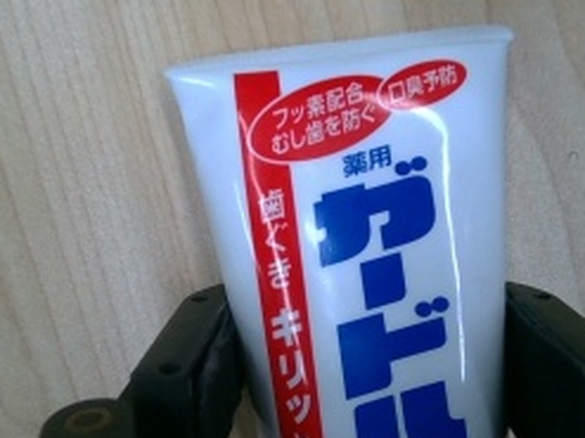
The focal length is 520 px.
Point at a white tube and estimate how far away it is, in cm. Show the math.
Location: (377, 294)
Edge pixels: (229, 298), (504, 296)
Size in pixels = √((504 − 229)² + (298 − 296)²) = 275 px
True size ≈ 4.2 cm
Depth = focal length × true size / size in pixels = 520 × 4.2 / 275 = 7.9 cm
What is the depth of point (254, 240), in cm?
7.2
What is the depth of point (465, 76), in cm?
7.0
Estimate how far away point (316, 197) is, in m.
0.070
